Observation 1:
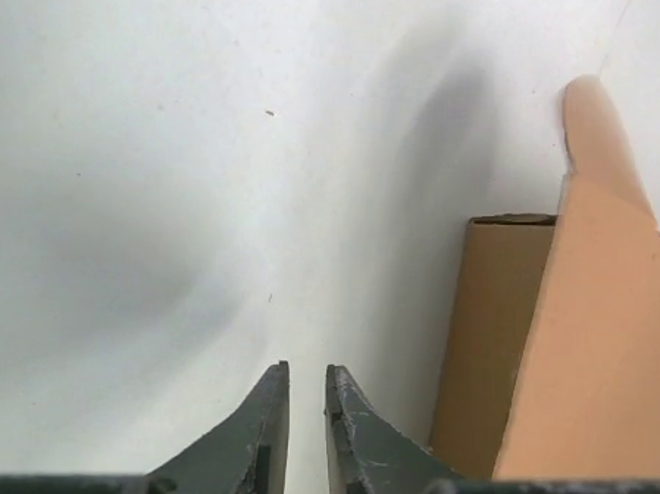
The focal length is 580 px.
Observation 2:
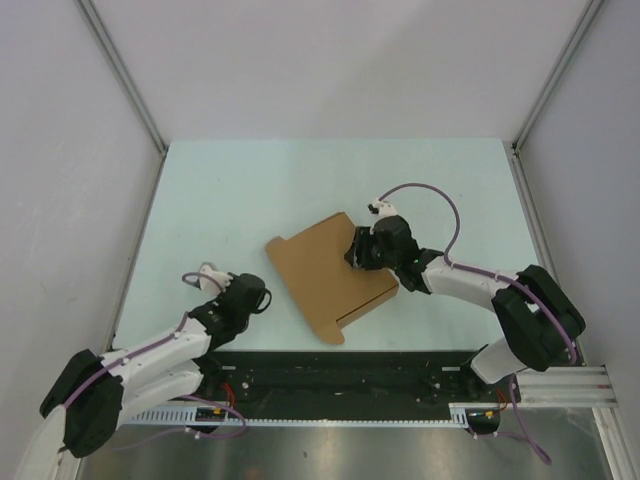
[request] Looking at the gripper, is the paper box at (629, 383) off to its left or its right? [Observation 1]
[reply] Right.
